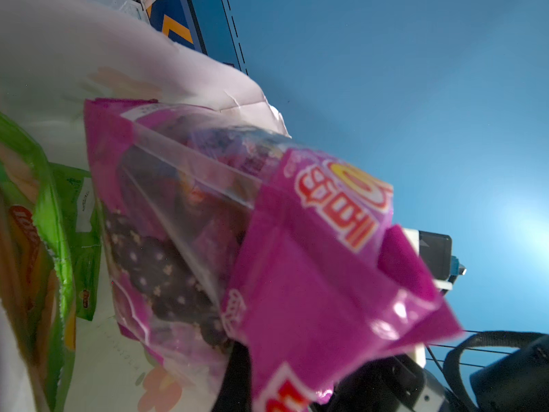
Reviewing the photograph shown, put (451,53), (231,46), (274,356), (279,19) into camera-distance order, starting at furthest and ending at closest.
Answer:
1. (231,46)
2. (279,19)
3. (451,53)
4. (274,356)

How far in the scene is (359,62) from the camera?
1.247 feet

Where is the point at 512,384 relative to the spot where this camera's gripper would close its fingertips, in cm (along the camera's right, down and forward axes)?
(15.8, 5.5, 6.7)

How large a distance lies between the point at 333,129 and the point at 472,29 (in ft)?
0.670

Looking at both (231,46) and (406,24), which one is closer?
(406,24)

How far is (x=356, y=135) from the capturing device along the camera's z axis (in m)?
0.416

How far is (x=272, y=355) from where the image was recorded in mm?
62

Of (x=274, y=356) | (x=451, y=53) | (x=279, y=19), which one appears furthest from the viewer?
(x=279, y=19)

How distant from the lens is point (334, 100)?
0.410 m

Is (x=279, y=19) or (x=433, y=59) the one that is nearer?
(x=433, y=59)

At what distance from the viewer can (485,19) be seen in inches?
12.54

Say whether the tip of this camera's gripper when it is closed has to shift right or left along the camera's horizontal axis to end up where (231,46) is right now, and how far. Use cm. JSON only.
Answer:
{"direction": "left", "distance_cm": 7.7}

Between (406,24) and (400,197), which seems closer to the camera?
(406,24)

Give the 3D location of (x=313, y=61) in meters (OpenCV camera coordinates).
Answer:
(0.066, -0.234, 0.402)

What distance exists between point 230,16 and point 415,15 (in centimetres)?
30.6

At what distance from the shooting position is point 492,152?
0.361 metres

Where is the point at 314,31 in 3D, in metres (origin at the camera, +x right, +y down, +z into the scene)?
(0.064, -0.273, 0.388)

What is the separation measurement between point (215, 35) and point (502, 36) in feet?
1.456

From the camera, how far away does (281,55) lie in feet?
1.368

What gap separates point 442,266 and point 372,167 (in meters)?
0.275

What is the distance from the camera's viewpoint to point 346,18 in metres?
0.367

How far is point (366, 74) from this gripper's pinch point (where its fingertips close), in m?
0.409

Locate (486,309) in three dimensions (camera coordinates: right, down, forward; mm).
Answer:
(364, 167, 438)

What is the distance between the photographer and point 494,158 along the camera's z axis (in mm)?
363

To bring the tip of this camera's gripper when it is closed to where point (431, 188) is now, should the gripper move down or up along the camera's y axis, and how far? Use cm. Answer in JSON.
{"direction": "up", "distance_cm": 7.7}

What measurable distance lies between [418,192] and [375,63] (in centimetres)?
20.9

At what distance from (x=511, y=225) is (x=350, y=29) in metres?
0.373
